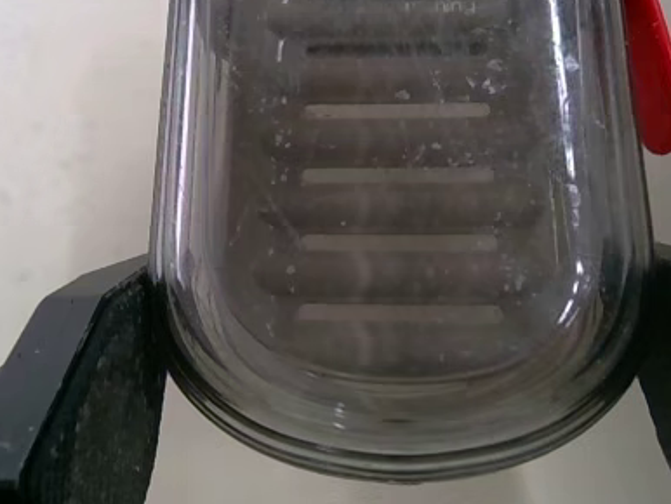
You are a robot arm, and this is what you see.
- What distance is there between the surface at 374,25 and the surface at 466,414, in cm?
- 5.3 cm.
- Checking: how far is the surface at 374,25 from my camera right now, in cm?
- 9.2 cm.
- What distance is the soap case at pixel 404,179 from the camera at, in cm?
- 9.0 cm.
- Farther one, the surface at 21,120 or the surface at 654,47?
- The surface at 21,120.
- If you measured straight from the surface at 308,35 to the soap case at pixel 404,179 with a ruler, what would you get, in cm?
- 2.4 cm.
- Give the depth of the surface at 616,136 relative to the camera. [cm]
- 8.9 cm.
- What's the camera's distance to the surface at 240,105, in cm?
- 9.2 cm.
